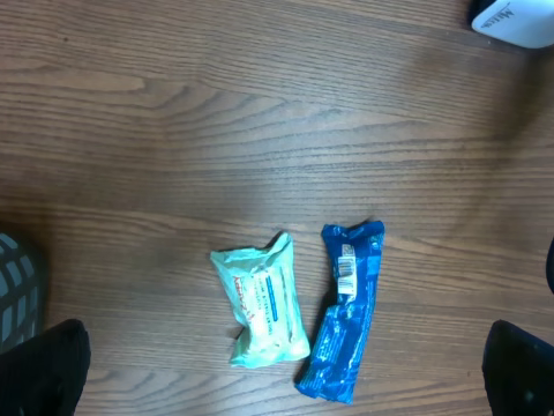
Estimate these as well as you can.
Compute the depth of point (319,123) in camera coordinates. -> 36.8 centimetres.
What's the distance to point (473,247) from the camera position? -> 40.6 centimetres.
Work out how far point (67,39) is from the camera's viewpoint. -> 33.1 centimetres.
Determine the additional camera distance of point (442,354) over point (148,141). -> 6.7 centimetres.
